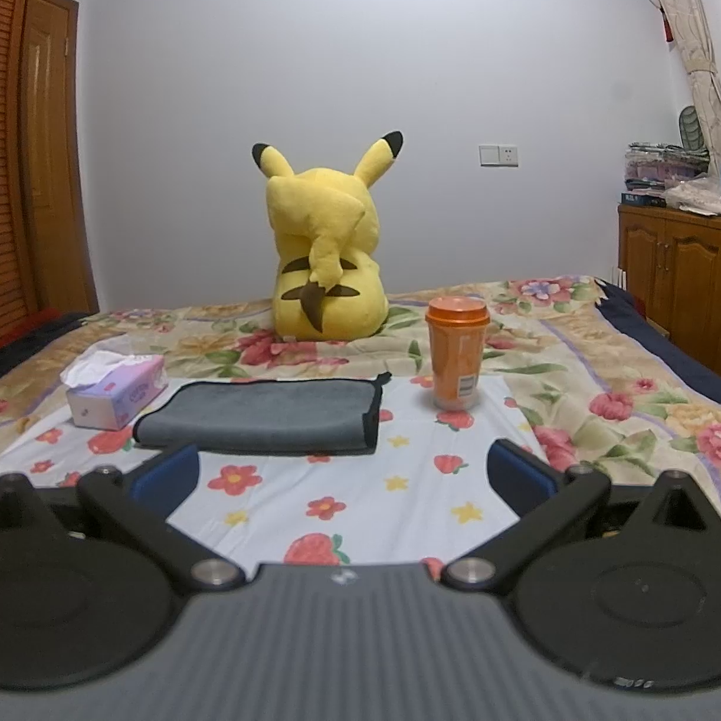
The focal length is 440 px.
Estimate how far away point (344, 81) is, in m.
1.63
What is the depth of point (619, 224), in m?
1.70
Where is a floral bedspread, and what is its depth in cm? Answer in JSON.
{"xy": [603, 402], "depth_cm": 56.1}
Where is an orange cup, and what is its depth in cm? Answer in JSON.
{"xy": [459, 323], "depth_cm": 51.2}
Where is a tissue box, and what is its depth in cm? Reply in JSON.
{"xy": [108, 405], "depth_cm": 52.6}
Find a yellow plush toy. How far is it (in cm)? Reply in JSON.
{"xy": [324, 221], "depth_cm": 80.4}
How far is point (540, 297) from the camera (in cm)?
104.1
